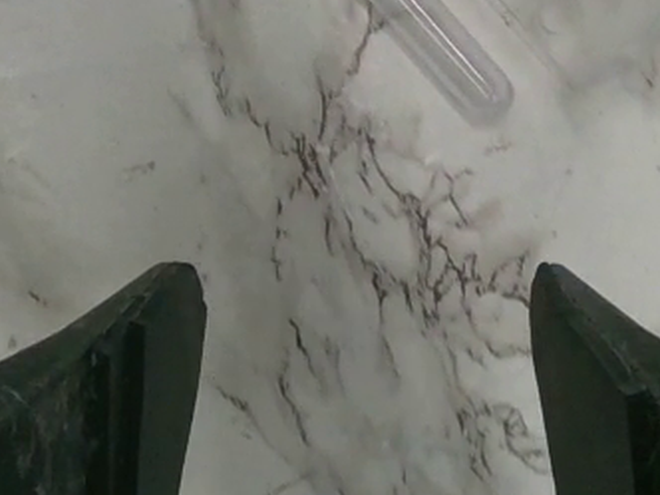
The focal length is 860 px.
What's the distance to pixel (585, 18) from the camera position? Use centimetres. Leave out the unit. 20.6
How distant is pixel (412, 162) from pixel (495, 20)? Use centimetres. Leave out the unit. 4.0
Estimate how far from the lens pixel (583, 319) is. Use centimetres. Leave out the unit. 10.9
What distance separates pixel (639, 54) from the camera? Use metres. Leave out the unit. 0.206
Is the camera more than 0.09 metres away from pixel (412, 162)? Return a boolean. True
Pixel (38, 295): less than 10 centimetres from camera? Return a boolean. False
